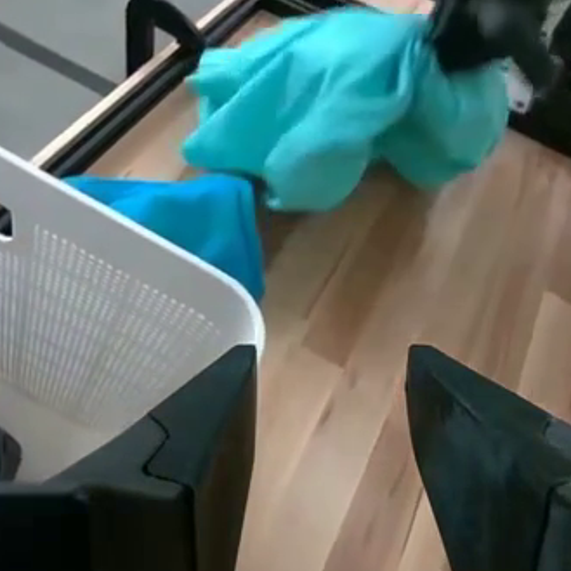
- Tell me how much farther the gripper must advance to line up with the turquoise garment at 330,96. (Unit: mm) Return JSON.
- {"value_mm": 346}
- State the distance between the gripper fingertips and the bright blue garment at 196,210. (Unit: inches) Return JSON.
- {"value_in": 12.9}
